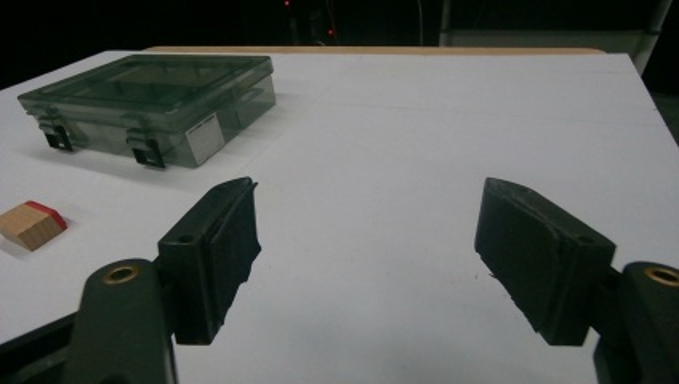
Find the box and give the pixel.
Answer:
[152, 103]

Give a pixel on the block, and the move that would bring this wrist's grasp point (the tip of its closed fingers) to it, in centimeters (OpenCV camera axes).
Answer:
(32, 223), offset (-20.1, 1.3, 10.4)

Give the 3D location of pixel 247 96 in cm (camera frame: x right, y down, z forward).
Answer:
(-8.2, -8.5, 31.1)

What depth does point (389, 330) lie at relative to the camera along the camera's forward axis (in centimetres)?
15.4

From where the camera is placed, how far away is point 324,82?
393 millimetres

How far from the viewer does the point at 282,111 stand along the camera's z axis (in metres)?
0.346

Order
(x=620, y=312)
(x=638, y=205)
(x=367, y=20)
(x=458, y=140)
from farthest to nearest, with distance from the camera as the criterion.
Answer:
(x=367, y=20)
(x=458, y=140)
(x=638, y=205)
(x=620, y=312)

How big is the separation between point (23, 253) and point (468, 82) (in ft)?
1.287

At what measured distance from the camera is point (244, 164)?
27.4 centimetres

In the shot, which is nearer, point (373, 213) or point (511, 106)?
point (373, 213)

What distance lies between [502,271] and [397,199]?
13.7 cm

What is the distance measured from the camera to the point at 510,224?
8.4 cm

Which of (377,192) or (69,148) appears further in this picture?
(69,148)

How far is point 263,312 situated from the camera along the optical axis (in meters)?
0.168

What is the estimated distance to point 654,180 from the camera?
21.6 cm

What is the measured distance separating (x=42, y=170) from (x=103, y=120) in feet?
0.262

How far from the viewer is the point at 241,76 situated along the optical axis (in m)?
0.300

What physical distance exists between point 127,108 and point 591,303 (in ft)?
0.980

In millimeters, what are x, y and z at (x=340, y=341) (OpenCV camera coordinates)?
(1, 66, 153)
